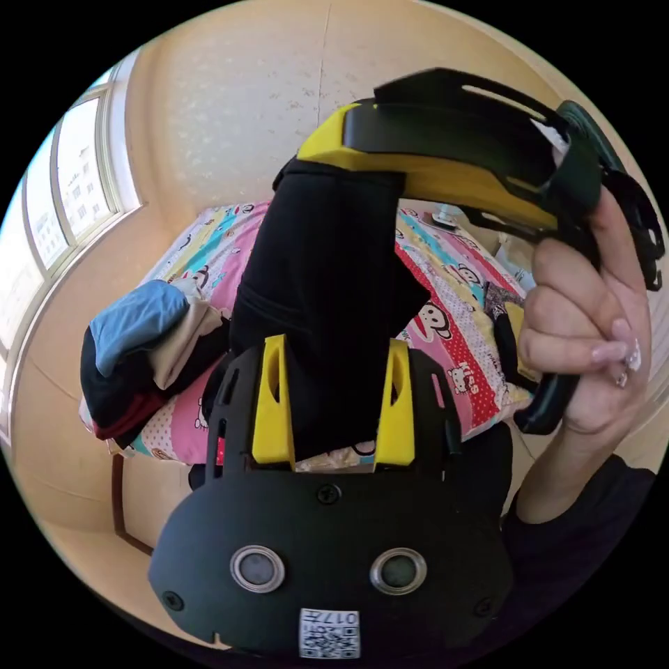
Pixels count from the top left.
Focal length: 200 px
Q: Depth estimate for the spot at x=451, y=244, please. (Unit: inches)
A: 39 inches
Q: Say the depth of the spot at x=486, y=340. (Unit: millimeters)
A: 572 millimeters
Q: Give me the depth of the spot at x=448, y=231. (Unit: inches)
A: 44 inches
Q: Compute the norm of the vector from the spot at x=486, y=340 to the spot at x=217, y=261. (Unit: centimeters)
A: 109 centimeters
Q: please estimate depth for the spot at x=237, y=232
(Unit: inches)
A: 34 inches
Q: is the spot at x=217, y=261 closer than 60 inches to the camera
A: yes
